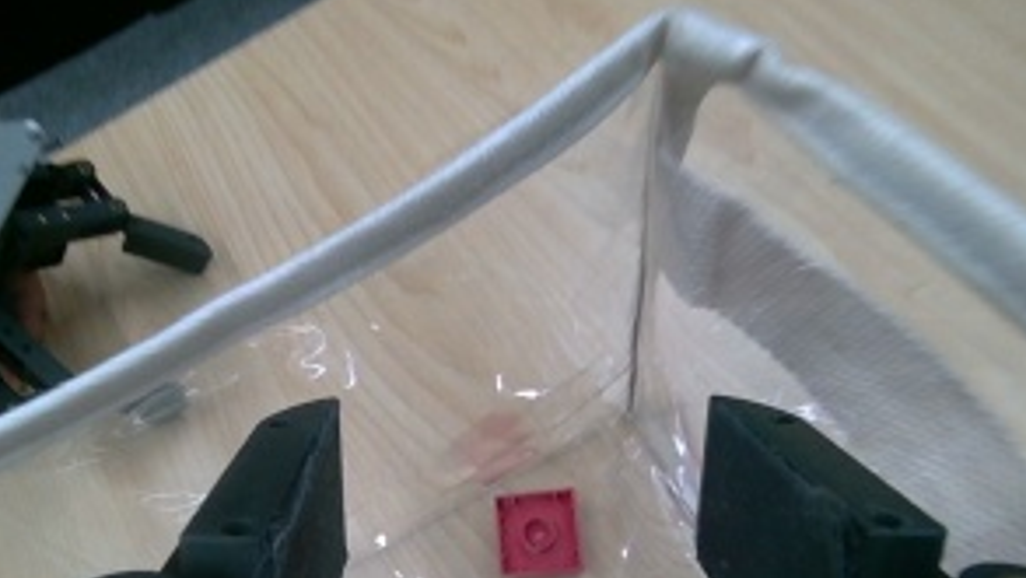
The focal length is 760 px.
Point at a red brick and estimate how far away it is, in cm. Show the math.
Location: (541, 537)
Edges: (533, 491), (543, 574)
Span in pixels = sqrt((543 - 533)^2 + (574 - 491)^2) = 84 px
Real span ≈ 3.2 cm
Distance = focal length * real span / span in pixels = 760 * 3.2 / 84 = 29.0 cm
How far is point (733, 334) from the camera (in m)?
0.32
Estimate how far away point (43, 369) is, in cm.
31.6
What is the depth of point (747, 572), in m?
0.09
